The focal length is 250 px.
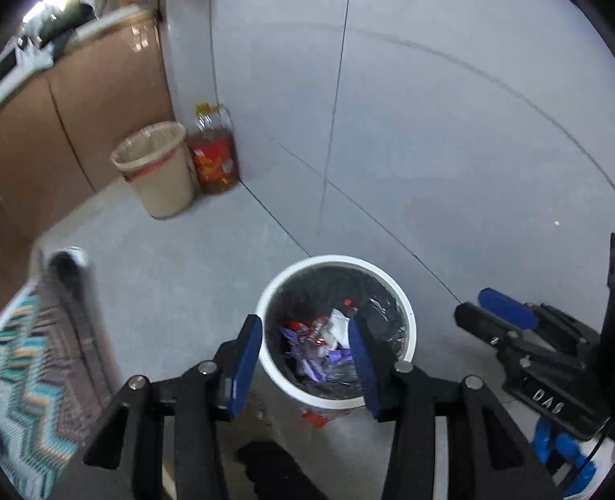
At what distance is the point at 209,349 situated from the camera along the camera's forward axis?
1.825 ft

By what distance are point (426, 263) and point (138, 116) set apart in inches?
42.42

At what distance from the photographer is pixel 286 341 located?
43.5 centimetres

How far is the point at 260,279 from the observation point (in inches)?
27.12

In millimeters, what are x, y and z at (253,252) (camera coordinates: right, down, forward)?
(-164, 8, 743)

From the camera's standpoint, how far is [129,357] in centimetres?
50.4

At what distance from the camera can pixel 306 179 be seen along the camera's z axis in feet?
1.812

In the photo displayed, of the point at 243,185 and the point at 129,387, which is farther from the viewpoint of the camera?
the point at 243,185

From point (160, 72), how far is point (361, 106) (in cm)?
85.1

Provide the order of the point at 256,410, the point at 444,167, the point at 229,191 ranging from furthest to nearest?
the point at 229,191, the point at 256,410, the point at 444,167

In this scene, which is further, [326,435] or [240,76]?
[240,76]

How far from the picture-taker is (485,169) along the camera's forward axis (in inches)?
8.55

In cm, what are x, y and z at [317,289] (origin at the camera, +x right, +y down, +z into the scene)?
(1.9, 7.5, 46.1)

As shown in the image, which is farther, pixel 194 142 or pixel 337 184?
pixel 194 142

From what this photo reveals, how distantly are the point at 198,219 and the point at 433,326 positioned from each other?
79.1 centimetres

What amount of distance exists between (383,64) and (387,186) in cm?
19.1

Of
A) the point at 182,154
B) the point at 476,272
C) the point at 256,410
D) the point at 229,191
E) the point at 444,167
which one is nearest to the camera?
the point at 444,167

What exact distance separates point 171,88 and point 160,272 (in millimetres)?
688

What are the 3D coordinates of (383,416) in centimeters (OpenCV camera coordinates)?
(2.4, 5.3, 6.3)

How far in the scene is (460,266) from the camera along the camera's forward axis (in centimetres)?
31.4

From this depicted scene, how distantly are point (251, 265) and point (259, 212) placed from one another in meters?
0.223

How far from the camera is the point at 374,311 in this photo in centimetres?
44.3

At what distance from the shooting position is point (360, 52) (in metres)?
0.257
